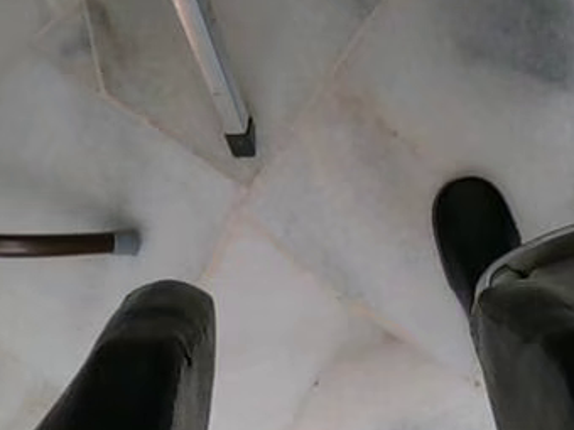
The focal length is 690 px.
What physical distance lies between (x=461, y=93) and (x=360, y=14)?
0.12 metres

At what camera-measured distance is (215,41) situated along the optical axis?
0.52 meters

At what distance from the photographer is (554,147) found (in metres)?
0.61

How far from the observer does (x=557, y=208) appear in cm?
61.4

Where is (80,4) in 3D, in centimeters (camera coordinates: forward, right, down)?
(67.1, -19.6, -20.0)

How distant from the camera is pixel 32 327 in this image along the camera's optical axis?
711mm

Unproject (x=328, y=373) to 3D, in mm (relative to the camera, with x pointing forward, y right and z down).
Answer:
(659, 40, 154)

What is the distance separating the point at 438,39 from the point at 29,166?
412 millimetres

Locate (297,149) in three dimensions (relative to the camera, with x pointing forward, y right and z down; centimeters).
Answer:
(64.7, 1.0, -6.1)

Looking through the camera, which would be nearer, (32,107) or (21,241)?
(21,241)

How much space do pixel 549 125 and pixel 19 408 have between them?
60.1cm

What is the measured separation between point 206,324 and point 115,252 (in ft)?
1.89

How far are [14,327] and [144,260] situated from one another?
16.4 cm

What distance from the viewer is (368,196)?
0.64 metres

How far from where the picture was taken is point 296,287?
2.159ft

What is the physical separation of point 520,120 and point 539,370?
578mm

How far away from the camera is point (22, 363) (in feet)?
2.35

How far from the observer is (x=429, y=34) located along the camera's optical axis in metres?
0.62

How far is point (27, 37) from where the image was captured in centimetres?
68.3
